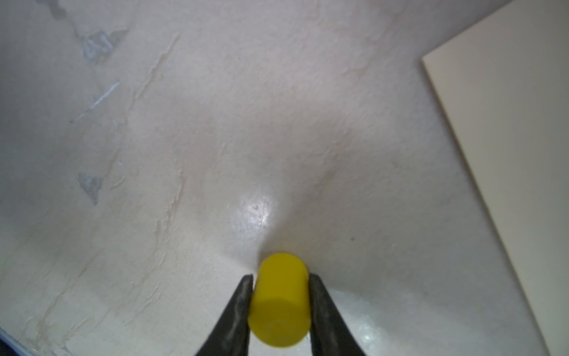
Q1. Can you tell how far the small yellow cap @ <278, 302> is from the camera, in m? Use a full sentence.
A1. Relative to the camera, the small yellow cap @ <278, 302> sits at a depth of 0.076 m.

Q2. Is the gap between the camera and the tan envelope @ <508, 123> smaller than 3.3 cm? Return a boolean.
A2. False

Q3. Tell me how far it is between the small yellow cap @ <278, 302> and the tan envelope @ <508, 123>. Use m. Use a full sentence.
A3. As the crow flies, the small yellow cap @ <278, 302> to the tan envelope @ <508, 123> is 0.102 m.

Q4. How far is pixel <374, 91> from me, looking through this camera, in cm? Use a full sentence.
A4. Pixel <374, 91> is at a depth of 7.6 cm.

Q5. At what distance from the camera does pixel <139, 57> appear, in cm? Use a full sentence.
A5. Relative to the camera, pixel <139, 57> sits at a depth of 9.2 cm.

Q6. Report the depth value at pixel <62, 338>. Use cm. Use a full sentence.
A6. The estimated depth of pixel <62, 338> from the camera is 15.4 cm.

